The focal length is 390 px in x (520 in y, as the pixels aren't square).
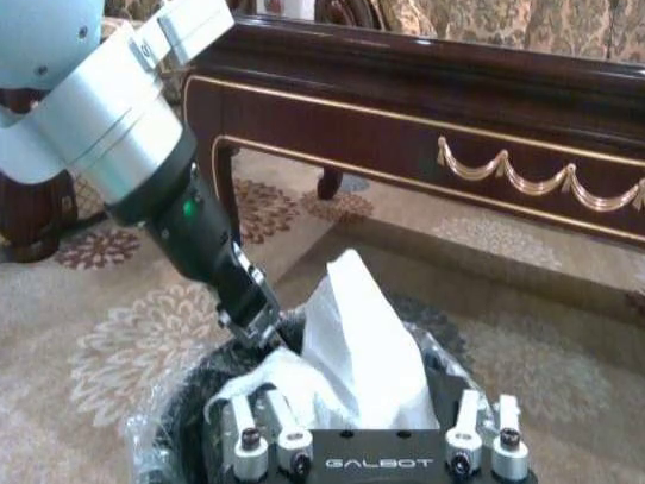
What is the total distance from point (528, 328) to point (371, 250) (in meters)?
0.500

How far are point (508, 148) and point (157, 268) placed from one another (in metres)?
0.914

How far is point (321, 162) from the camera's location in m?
0.820

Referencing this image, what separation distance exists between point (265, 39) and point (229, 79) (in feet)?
0.409

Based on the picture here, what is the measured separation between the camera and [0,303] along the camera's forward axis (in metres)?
0.935

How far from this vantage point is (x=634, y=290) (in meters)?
1.153

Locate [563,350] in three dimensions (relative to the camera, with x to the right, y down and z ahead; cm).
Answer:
(59.4, 19.9, 89.9)

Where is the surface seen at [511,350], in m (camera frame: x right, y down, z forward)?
(0.456, 0.195, 0.891)

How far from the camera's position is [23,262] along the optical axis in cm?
108.1

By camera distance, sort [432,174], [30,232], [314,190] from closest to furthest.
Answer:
[432,174] → [30,232] → [314,190]

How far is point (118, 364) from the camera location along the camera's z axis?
2.623 ft

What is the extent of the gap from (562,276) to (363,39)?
94.0cm

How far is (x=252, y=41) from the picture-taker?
80.4cm

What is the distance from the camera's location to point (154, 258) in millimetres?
1139

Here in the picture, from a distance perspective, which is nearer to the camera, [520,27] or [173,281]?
[173,281]

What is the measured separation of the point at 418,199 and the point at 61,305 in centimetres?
128.8

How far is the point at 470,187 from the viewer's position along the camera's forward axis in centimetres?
70.0

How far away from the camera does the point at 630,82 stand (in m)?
0.543

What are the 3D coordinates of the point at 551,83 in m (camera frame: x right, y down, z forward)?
(0.366, -0.189, 0.594)

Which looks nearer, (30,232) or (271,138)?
(271,138)

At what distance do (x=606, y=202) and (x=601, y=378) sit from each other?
0.389m

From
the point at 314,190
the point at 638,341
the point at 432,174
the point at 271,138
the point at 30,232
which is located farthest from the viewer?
the point at 314,190

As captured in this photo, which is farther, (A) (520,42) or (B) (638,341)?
(A) (520,42)
